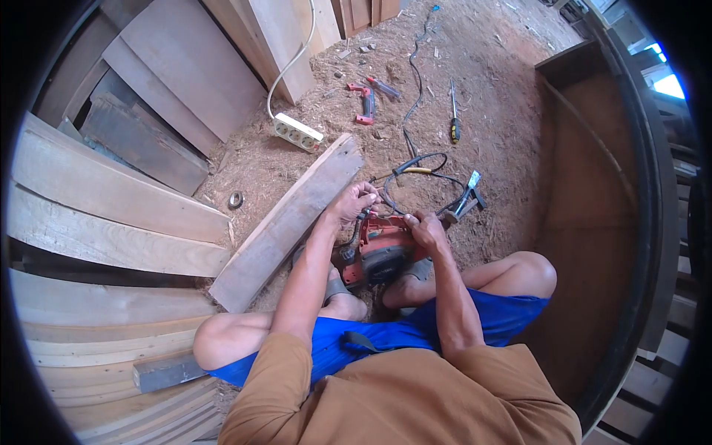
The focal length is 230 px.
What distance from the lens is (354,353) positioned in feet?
1.322

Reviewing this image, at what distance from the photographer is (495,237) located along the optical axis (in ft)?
2.373

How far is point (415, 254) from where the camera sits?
55.4 centimetres

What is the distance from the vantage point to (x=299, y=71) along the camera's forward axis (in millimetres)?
541

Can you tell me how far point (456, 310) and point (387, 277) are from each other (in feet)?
0.710

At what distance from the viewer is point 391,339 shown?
41.3cm

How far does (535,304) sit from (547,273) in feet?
0.230

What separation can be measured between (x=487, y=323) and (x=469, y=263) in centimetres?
36.7

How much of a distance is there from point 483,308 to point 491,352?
106 mm

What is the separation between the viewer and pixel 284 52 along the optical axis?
1.528 ft

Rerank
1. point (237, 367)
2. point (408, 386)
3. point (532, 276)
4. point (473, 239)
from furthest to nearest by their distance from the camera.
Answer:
point (473, 239), point (532, 276), point (237, 367), point (408, 386)

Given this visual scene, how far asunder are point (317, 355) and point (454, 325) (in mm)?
267

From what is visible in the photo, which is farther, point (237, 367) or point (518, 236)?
point (518, 236)

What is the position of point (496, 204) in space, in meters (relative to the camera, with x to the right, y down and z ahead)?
(0.517, -0.080, 0.730)

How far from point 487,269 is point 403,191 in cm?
35.6

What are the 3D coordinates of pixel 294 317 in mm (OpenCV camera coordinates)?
(-106, 157, 363)

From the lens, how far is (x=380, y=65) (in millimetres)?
693

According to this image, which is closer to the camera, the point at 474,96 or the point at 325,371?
the point at 325,371

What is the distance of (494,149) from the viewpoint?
74.8 centimetres

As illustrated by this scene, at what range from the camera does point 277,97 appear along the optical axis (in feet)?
2.073

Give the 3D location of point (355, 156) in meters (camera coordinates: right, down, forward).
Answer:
(-0.002, -0.186, 0.587)

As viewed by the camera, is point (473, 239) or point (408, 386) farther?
point (473, 239)

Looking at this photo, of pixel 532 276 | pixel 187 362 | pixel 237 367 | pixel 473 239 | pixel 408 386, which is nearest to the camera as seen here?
pixel 408 386
